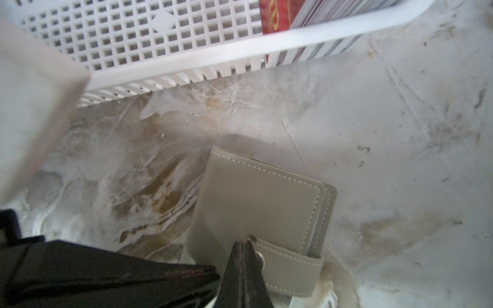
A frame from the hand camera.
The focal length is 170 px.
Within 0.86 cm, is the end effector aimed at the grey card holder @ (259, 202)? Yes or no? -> no
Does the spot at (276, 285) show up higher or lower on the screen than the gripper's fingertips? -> lower
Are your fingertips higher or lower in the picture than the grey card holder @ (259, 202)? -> lower
